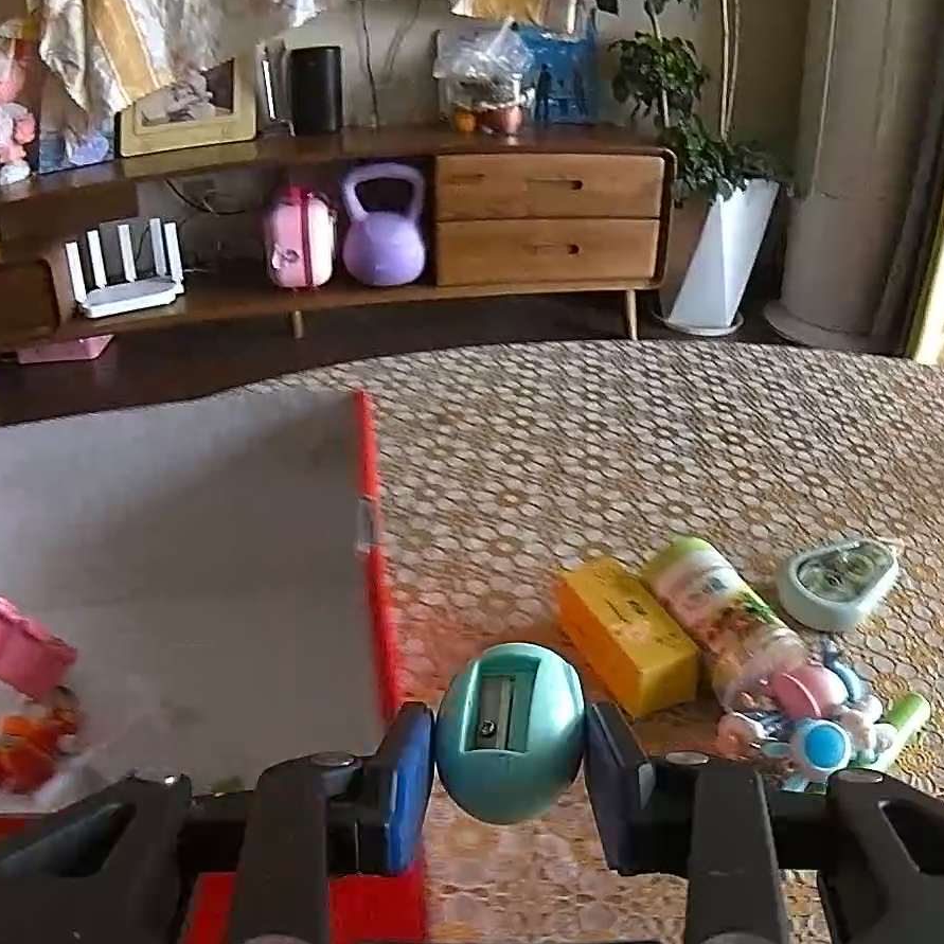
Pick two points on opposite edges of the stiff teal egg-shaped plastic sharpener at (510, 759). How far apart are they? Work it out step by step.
Actual size ≈ 3.4 cm
Edges: (510, 643), (510, 824)
Apparent size = 824 − 643 = 181 px
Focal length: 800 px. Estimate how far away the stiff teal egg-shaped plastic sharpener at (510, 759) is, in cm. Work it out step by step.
Depth = focal length × actual size ÷ apparent size = 800 × 3.4 ÷ 181 = 15.0 cm
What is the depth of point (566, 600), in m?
0.364
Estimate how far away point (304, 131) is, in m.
1.617
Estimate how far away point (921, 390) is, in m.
0.616
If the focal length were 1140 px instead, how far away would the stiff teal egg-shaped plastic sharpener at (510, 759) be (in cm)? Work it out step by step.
Depth = focal length × actual size ÷ apparent size = 1140 × 3.4 ÷ 181 = 21.4 cm
